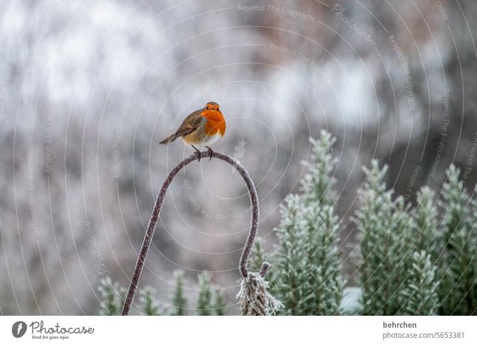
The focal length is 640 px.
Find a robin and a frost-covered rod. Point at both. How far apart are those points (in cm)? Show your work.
Robin: pixel (201, 128), depth ≈ 117.2 cm
Frost-covered rod: pixel (158, 210), depth ≈ 107.2 cm
Difference across the image ≈ 15.8 cm
Depth difference = 117.2 - 107.2 = 10.0 cm
Straight-line distance = sqrt(difference across the image^2 + depth difference^2) = sqrt(15.8^2 + 10.0^2) = 18.7 cm
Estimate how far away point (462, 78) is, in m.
1.637
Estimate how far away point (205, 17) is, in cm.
162.8
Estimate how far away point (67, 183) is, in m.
1.587
